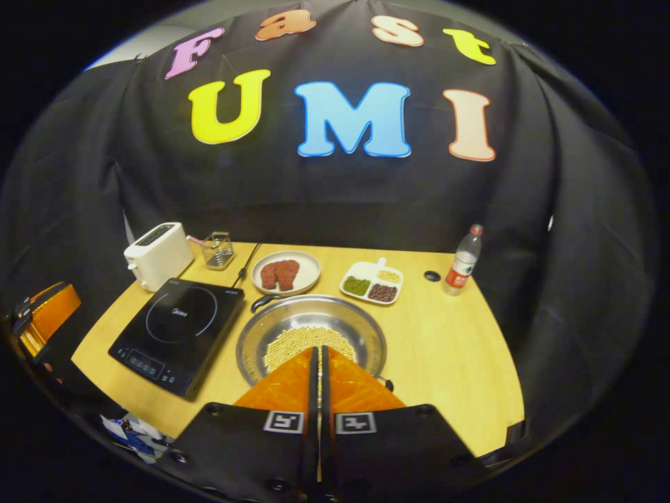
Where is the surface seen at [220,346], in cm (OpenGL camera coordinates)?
(-25.7, -24.3, -41.3)

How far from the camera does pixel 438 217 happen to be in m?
0.71

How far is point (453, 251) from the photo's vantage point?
30.20 inches

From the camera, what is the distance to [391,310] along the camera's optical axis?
0.53 m

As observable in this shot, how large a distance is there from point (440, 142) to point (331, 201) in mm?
432

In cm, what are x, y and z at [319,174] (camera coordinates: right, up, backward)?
(-4.8, 28.2, -67.9)

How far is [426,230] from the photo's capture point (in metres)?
0.74

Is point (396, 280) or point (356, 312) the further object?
point (396, 280)

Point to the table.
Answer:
(448, 350)

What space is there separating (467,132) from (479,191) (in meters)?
0.24

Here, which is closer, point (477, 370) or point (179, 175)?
point (477, 370)

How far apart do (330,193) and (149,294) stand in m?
0.73

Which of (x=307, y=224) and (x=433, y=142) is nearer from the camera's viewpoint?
(x=433, y=142)

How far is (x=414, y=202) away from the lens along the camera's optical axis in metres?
0.70

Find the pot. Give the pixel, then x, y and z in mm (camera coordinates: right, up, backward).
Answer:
[310,335], at (-52, -210, -459)

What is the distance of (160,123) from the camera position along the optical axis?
1.780ft

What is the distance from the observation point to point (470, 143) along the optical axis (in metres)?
0.56

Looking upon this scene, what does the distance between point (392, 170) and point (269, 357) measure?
0.67 m

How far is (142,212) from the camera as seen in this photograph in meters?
0.73
